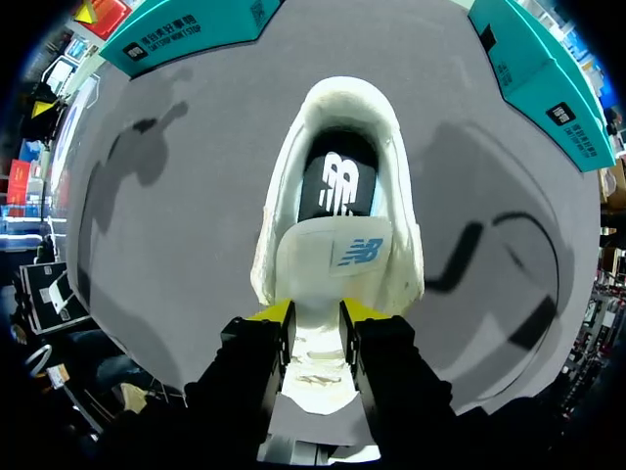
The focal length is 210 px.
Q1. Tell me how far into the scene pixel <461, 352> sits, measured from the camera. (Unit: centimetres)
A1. 18.5

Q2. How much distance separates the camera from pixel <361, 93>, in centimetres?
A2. 9.0

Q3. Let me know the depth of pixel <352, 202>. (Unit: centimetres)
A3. 15.8

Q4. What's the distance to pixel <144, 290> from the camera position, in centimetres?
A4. 22.4

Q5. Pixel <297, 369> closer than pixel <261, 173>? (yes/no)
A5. yes

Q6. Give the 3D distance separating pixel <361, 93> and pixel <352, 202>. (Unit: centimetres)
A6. 8.4

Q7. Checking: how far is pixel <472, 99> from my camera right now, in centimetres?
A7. 18.7

